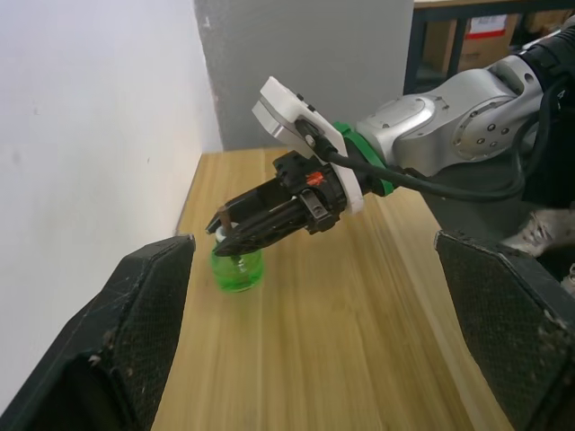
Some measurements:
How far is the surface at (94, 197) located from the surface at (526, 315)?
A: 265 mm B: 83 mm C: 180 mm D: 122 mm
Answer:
A
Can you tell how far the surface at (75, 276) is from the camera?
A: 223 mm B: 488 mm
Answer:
A
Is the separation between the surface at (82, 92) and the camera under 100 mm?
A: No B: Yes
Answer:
A
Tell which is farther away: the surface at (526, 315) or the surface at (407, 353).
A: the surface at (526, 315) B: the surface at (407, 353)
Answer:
B
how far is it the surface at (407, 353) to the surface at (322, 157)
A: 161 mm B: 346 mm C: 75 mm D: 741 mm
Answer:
A
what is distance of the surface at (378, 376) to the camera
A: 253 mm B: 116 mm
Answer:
A
